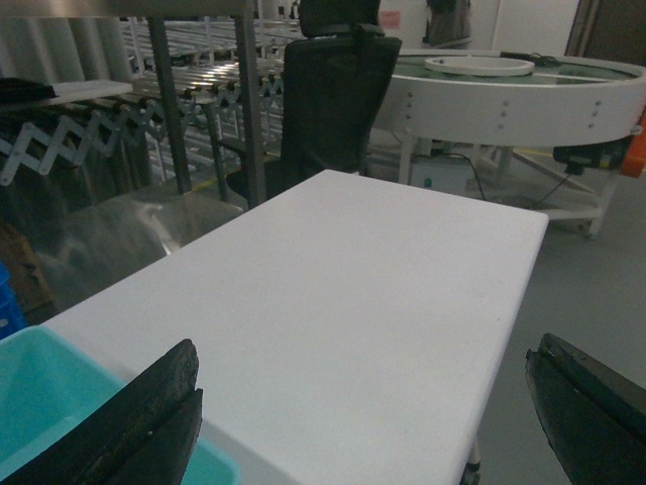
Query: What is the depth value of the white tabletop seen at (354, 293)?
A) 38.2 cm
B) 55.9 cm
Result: B
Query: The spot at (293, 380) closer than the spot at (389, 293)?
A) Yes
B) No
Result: A
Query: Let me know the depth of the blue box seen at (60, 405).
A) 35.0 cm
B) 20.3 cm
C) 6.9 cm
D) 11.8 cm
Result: A
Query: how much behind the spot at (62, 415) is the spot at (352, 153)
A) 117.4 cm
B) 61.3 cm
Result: A
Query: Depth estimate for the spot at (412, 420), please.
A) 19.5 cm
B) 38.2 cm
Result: B
